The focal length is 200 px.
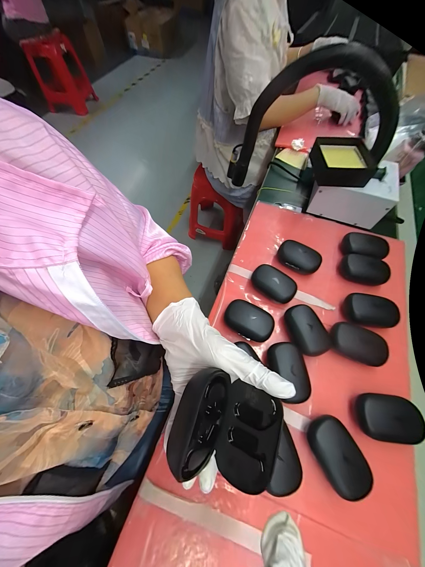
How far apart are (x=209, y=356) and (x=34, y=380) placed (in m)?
0.133

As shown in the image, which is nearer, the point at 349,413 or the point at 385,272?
the point at 349,413

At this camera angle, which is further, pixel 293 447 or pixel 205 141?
pixel 205 141

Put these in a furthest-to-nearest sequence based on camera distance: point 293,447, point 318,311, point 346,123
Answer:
point 346,123, point 318,311, point 293,447

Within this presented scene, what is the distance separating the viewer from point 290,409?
0.994 feet

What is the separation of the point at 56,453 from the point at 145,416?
0.109 metres

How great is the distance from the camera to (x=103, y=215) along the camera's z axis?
17.7 cm

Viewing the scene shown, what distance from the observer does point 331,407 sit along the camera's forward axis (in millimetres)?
305

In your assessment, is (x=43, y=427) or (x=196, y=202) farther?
(x=196, y=202)

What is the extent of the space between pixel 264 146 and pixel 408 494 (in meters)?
1.085

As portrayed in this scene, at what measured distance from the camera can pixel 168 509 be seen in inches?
9.97

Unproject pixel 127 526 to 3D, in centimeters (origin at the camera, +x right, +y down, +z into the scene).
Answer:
(-10.6, 30.4, 24.7)

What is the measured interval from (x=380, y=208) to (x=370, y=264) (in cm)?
13.1

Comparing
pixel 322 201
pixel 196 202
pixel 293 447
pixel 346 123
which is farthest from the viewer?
pixel 196 202

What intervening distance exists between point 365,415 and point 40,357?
383mm

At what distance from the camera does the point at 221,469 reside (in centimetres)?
18.3

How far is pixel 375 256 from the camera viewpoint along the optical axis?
39.1cm

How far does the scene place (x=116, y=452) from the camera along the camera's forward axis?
23.4cm

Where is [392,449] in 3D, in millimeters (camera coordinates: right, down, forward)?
(248, 229, 271)

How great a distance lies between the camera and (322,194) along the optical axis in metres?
0.445

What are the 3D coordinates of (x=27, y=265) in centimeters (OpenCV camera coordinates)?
(-11.0, -1.1, 11.7)

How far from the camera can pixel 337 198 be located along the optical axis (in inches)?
17.28

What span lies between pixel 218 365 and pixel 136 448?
1.076 feet
